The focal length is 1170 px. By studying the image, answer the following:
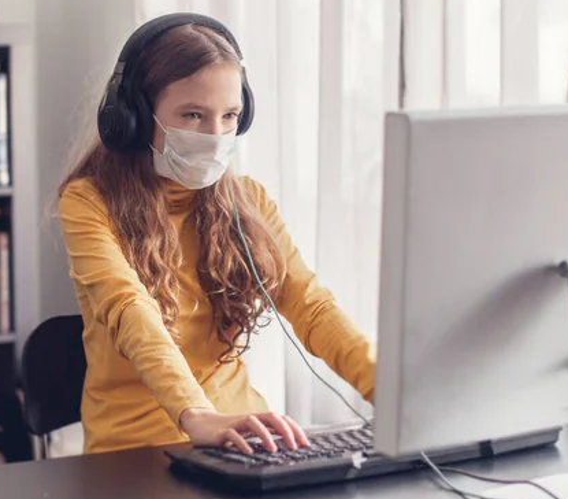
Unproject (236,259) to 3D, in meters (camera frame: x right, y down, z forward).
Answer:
(-0.07, 0.02, 1.77)

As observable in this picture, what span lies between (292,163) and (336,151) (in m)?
0.11

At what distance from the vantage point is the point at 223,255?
1766 mm

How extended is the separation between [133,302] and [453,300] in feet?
1.98

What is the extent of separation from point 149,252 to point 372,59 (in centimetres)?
88

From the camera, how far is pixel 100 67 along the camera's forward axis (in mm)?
2716

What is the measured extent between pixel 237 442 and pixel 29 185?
143 cm

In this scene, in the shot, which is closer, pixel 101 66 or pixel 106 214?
pixel 106 214

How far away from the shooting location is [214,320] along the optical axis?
1774mm

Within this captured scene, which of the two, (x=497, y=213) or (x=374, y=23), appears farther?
(x=374, y=23)

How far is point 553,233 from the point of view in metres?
1.08

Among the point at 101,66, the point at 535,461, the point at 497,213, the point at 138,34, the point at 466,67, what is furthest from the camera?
the point at 101,66

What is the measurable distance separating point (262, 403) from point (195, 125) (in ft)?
1.48

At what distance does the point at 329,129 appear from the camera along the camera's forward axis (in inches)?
94.0

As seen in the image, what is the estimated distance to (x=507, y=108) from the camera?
1027 mm

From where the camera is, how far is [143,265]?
1685 mm

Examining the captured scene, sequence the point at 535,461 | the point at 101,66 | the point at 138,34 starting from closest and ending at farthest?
the point at 535,461 → the point at 138,34 → the point at 101,66

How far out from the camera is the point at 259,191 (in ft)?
6.27

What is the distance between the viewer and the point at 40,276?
2.92 m

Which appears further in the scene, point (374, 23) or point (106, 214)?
point (374, 23)

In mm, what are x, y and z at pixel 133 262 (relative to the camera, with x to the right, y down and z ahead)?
(-216, 19, 1680)

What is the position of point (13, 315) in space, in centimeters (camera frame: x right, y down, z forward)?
(-60, 15, 260)

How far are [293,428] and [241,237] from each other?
524 mm
